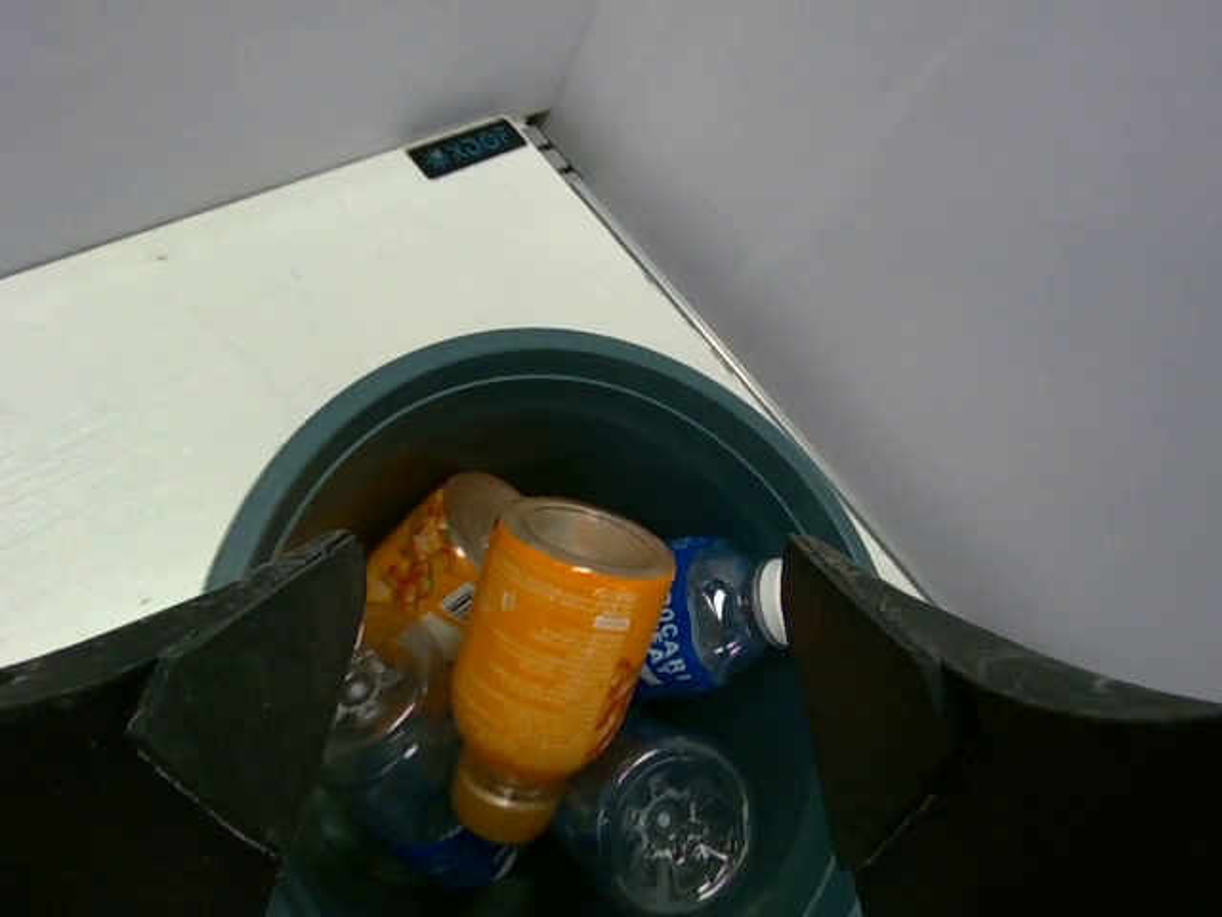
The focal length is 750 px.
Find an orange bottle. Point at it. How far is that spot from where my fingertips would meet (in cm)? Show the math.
Where the fingertips would meet: pixel (569, 550), depth ~ 14.9 cm
Orange bottle: pixel (575, 581), depth ~ 22.7 cm
Forward = object depth - fingertip depth = 22.7 - 14.9 = 7.8 cm
Right of the fingertips ~ -0.1 cm
Down from the fingertips ~ 1.8 cm
Distance = sqrt(forward**2 + right**2 + down**2) = sqrt(7.8**2 + (-0.1)**2 + 1.8**2) = 8.0 cm
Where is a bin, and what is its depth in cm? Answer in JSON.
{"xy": [592, 419], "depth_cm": 30.0}
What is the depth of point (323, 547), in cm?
13.2
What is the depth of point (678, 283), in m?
0.695
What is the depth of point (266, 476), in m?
0.210
